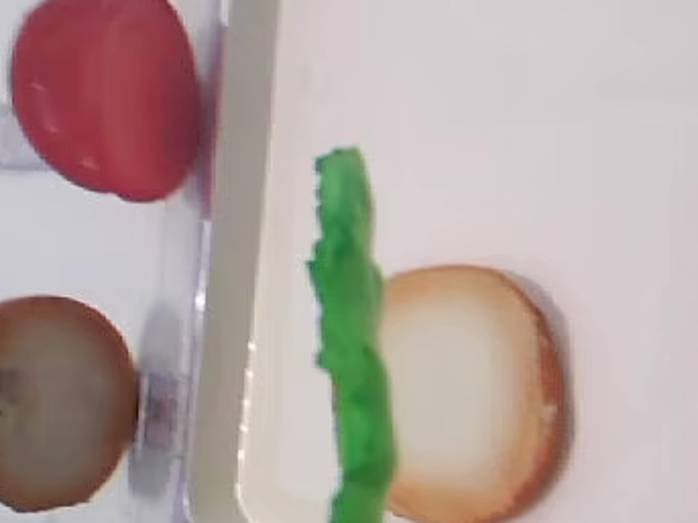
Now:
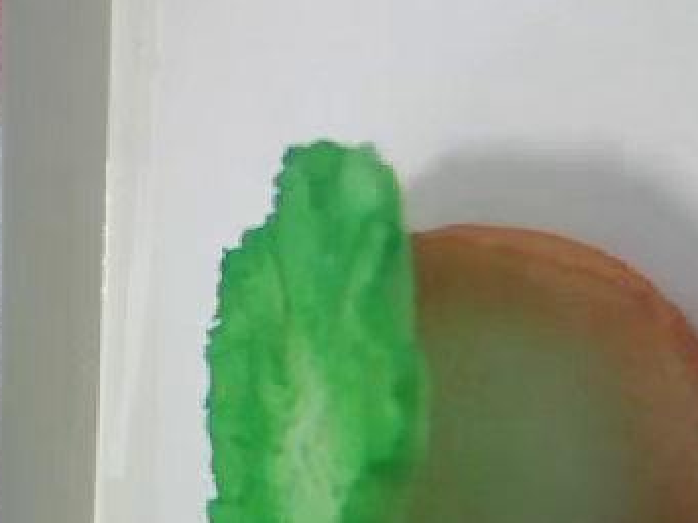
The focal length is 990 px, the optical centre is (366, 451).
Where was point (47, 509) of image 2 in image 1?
[217, 435]
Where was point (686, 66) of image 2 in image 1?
[563, 178]
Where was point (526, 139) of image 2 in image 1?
[492, 214]
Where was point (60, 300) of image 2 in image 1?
[233, 312]
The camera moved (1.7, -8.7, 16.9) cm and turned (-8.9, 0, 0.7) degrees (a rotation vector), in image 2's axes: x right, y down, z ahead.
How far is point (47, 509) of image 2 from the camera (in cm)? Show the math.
Match in image 1: (217, 435)
Lens distortion: small
Corrected for the turn = (217, 435) rotated by (8.9, 0, -0.7) degrees = (214, 281)
Parallax in y = 281 − 509 = -228 px
Pixels from centre = 281 − 451 = -170 px
Depth = (focal length × move down − pixels from centre × move ahead) / parallax = (990 × (-8.7) − (-170) × 16.9) / (-228) = (-8613 − (-2873)) / (-228) = -5740 / (-228) = 25.2 cm
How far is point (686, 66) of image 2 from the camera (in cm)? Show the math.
Match in image 1: (563, 178)
Lens distortion: small
Corrected for the turn = (563, 178) rotated by (8.9, 0, -0.7) degrees = (570, 1)
Parallax in x = 570 − 686 = -116 px
Pixels from centre = 570 − 366 = 204 px
Depth = (focal length × move right − pixels from centre × move ahead) / parallax = (990 × 1.7 − 204 × 16.9) / (-116) = (1683 − 3447.6) / (-116) = -1764.6 / (-116) = 15.2 cm
